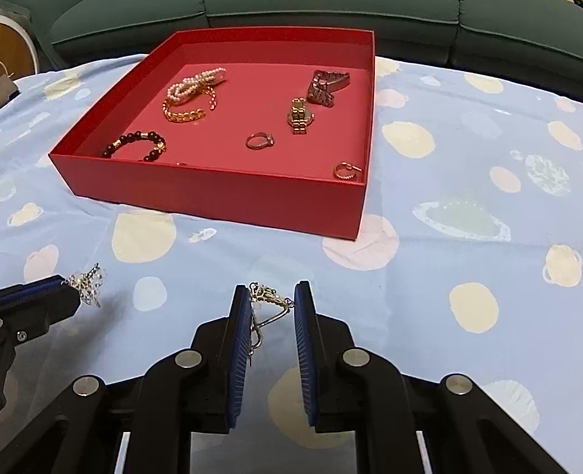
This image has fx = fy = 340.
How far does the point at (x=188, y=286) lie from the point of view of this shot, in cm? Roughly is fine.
Looks like 20 cm.
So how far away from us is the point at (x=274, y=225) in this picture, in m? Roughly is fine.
Around 0.22 m.
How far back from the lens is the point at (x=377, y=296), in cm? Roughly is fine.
19 cm.
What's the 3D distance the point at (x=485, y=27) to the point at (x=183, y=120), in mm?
My estimate is 810 mm.
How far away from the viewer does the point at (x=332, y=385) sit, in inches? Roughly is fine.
Maybe 3 in.
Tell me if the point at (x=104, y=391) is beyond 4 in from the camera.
no
